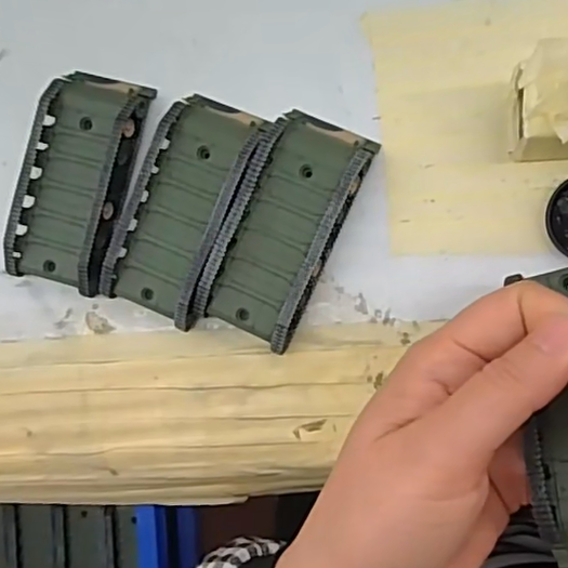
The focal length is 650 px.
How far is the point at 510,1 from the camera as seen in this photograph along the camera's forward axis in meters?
0.28

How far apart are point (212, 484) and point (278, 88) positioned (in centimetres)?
17.9

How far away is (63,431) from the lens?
298 millimetres

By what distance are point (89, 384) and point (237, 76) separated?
0.504 ft

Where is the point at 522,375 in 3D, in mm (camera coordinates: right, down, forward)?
(69, 27, 181)

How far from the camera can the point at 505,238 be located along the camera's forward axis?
26.3 centimetres

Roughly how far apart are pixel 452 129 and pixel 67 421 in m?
0.21

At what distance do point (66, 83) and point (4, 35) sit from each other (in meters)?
0.05

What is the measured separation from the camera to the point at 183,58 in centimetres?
30.5

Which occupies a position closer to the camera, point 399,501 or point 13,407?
point 399,501

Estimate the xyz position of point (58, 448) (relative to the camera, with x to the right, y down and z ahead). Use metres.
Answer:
(-0.100, 0.075, 0.300)

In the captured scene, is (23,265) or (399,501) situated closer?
(399,501)

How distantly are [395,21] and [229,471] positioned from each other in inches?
8.23

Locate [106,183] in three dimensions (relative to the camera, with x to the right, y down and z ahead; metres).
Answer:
(-0.076, -0.043, 0.292)

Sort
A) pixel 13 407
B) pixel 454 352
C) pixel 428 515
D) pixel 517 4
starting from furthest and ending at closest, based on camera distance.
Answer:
pixel 13 407 → pixel 517 4 → pixel 454 352 → pixel 428 515

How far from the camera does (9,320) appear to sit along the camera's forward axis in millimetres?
319

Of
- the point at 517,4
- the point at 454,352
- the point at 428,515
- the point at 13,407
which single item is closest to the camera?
the point at 428,515

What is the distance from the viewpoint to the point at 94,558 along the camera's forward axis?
1.727ft

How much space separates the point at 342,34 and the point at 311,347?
0.455 feet

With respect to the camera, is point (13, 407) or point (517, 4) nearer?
point (517, 4)

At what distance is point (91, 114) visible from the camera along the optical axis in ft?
1.00

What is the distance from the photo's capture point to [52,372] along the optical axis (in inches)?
12.08

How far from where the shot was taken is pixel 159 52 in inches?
12.17
